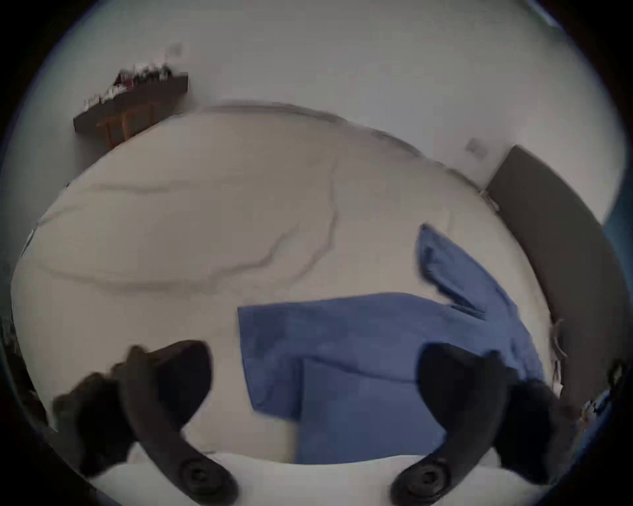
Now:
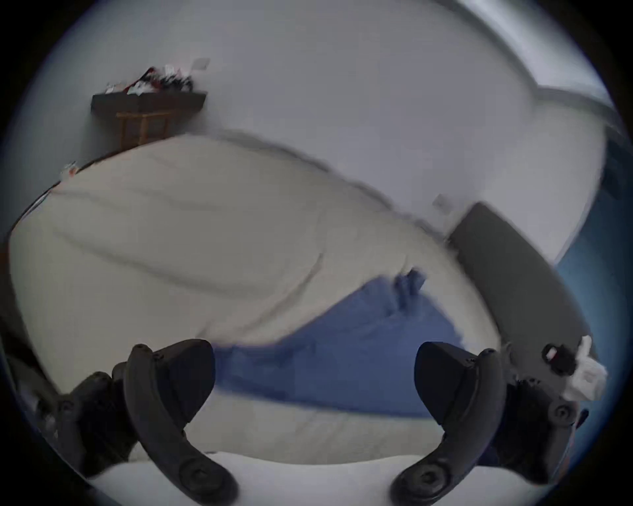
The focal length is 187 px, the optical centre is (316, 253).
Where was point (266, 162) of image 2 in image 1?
[260, 123]
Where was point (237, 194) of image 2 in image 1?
[216, 162]
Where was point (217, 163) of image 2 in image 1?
[196, 136]
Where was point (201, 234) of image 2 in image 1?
[157, 225]
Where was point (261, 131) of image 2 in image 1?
[253, 96]
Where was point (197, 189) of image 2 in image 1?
[165, 169]
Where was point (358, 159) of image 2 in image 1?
[371, 105]
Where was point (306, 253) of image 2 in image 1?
[315, 223]
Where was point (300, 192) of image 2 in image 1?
[305, 146]
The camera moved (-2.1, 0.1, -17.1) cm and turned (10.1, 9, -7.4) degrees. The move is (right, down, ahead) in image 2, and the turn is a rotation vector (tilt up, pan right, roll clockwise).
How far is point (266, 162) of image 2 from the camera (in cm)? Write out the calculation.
Match in image 1: (260, 123)
Lens distortion: too large to triangulate
Depth ~ 86.3 cm
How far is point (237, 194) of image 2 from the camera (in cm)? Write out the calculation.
Match in image 1: (216, 162)
Lens distortion: too large to triangulate
Depth ~ 53.1 cm
